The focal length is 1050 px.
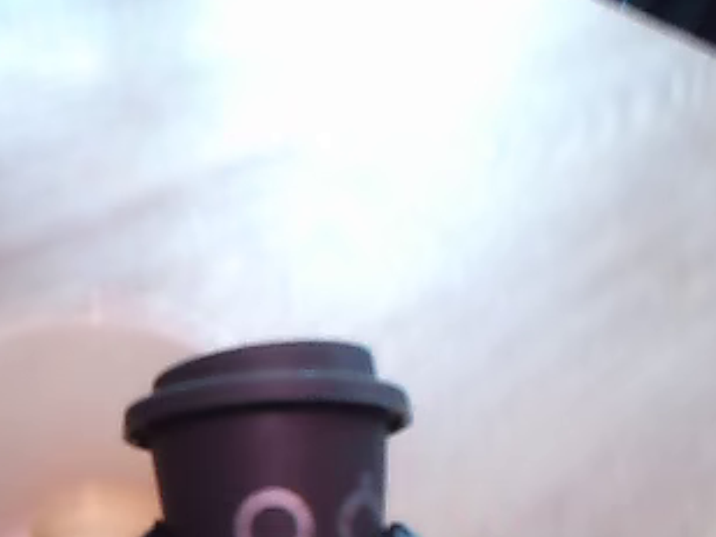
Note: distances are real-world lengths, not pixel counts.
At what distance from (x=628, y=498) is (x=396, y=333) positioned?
0.094 m

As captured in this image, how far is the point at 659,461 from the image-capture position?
0.353 m

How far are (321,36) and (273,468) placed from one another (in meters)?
0.466

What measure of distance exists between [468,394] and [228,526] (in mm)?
253

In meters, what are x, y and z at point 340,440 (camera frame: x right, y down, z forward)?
(-0.002, 0.019, 0.116)

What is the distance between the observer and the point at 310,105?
19.56 inches

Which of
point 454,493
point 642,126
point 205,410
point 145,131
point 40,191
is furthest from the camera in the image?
point 642,126

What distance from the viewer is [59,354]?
24.0 cm

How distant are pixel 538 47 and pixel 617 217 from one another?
0.157 meters

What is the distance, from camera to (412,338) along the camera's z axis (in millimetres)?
378

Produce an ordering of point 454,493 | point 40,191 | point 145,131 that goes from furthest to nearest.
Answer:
point 145,131
point 40,191
point 454,493

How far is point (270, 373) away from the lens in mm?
113

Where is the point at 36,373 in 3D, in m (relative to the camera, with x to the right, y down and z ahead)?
(-0.075, 0.024, 0.240)

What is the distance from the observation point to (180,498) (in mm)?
118

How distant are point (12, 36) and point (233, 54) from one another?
4.23 inches

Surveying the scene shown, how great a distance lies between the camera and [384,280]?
0.402m

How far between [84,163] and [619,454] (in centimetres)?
23.3

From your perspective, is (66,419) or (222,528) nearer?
(222,528)

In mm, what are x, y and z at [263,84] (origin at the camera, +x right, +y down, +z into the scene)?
(-45, -87, 505)

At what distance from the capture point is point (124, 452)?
25.8cm

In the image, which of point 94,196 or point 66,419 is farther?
point 94,196

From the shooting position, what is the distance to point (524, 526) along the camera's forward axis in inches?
12.60

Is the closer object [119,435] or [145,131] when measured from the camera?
[119,435]
